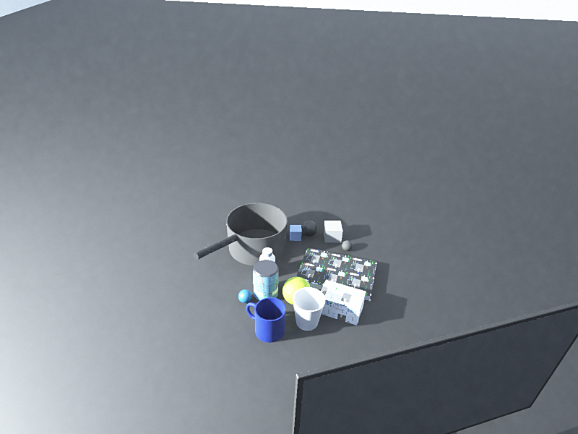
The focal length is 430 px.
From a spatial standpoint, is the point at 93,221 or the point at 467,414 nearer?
the point at 467,414

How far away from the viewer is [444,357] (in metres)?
0.691

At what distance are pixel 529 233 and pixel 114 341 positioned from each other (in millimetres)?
1461

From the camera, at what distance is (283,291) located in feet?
4.091

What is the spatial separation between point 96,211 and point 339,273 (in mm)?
947

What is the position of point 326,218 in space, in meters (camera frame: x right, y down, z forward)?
(0.144, 0.007, 1.623)

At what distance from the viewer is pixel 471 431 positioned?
0.976 m

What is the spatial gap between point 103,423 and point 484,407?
2.698ft

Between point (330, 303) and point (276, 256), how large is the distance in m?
0.285

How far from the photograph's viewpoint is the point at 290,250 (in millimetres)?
1467

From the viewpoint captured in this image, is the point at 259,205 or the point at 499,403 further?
the point at 259,205

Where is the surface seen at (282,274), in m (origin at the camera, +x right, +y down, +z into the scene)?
(-0.022, 0.184, 1.370)

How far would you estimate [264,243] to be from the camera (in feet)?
4.418

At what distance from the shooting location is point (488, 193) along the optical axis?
1.808 m

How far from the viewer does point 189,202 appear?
5.509ft

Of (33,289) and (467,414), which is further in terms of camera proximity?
(33,289)

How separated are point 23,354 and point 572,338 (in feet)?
4.127

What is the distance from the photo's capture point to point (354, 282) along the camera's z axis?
1319 mm

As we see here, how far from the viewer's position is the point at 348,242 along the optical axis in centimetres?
145.6

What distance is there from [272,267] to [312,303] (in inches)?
6.02

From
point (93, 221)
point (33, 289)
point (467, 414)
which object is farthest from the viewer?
point (93, 221)

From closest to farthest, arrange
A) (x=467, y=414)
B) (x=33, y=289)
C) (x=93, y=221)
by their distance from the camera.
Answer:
(x=467, y=414) < (x=33, y=289) < (x=93, y=221)

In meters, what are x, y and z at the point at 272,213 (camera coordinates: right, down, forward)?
(-0.059, -0.014, 1.496)
